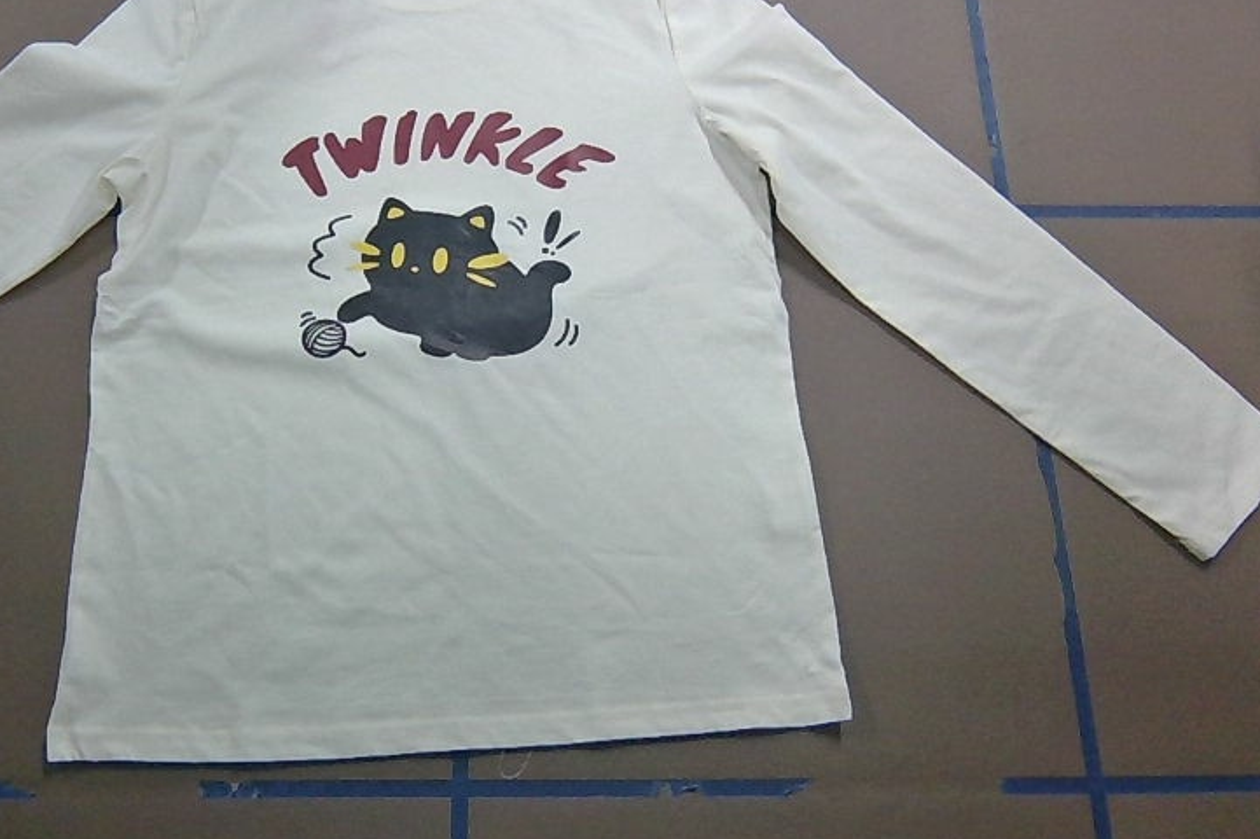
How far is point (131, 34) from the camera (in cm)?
94.5
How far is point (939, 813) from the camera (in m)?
0.757
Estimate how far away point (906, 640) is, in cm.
79.4
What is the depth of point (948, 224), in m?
0.899
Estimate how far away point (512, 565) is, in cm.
80.4
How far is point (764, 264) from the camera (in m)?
0.886
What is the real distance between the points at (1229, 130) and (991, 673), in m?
0.470
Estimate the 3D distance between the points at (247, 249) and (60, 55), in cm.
21.0
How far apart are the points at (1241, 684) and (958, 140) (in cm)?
42.1
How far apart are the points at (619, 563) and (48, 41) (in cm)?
58.0
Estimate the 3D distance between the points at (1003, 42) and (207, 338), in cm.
64.9
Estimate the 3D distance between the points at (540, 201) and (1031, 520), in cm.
40.4
